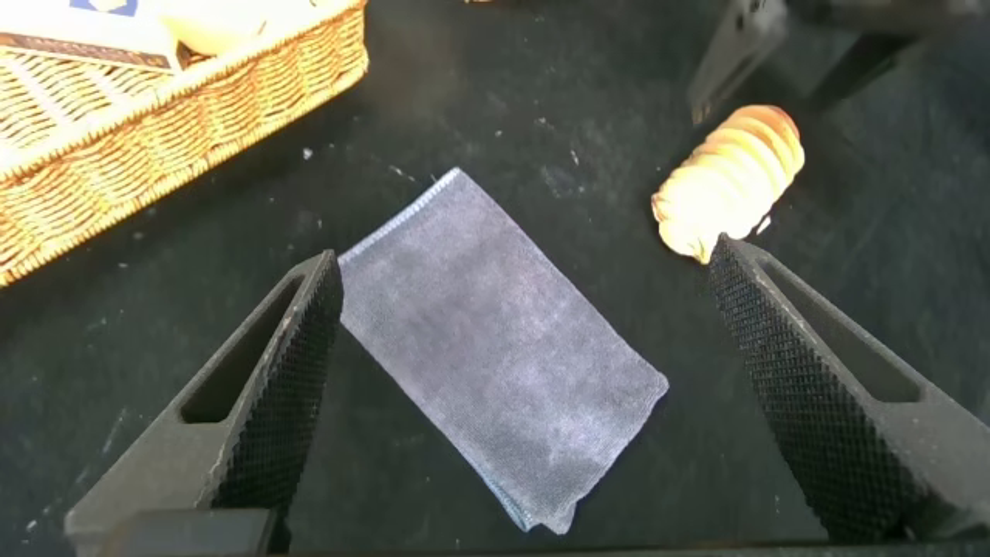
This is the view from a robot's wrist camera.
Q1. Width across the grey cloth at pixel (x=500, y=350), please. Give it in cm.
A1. 11.2 cm

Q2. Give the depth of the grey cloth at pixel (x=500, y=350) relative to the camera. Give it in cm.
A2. 26.9 cm

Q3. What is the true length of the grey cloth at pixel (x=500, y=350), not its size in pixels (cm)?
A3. 17.8 cm

